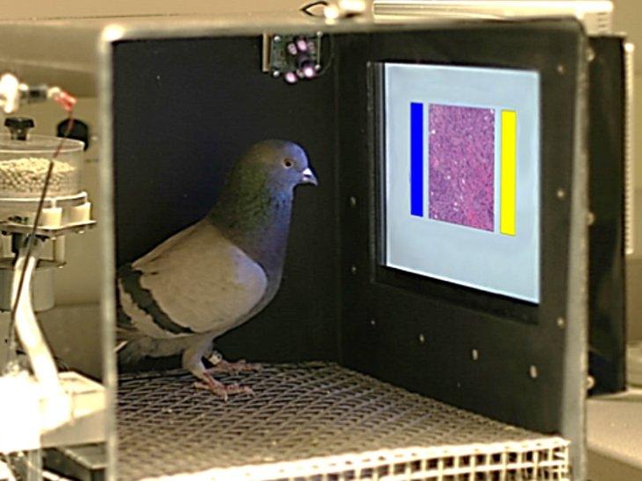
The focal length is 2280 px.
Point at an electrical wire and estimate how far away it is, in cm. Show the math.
Position in the image: (36, 226)
Endpoints: (8, 359), (73, 102)
Apparent size = √((73 − 8)² + (359 − 102)²) = 265 px
Physical size ≈ 23.6 cm
Depth = focal length × physical size / apparent size = 2280 × 23.6 / 265 = 203.0 cm
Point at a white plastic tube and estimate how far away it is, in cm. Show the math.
Position in the image: (30, 321)
Endpoints: (19, 251), (44, 385)
Apparent size = √((44 − 19)² + (385 − 251)²) = 136 px
Physical size ≈ 11.8 cm
Depth = focal length × physical size / apparent size = 2280 × 11.8 / 136 = 197.8 cm
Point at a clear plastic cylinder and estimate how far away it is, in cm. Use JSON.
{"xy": [18, 166], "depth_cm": 201.0}
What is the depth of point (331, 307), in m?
2.460
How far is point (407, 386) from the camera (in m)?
2.290
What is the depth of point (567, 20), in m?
1.972
